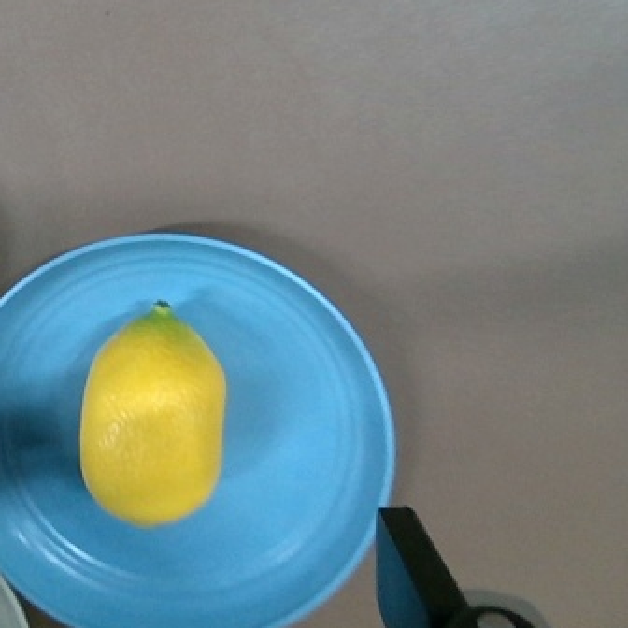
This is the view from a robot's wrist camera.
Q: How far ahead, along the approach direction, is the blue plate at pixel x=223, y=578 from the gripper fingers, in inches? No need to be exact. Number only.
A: 7
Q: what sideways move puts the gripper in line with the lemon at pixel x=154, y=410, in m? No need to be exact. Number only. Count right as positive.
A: -0.01
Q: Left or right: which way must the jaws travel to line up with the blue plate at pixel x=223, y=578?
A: right
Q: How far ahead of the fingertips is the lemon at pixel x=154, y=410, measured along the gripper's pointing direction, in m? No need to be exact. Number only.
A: 0.11
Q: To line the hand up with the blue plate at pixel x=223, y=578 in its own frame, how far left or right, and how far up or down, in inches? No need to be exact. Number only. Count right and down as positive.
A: [1, 4]
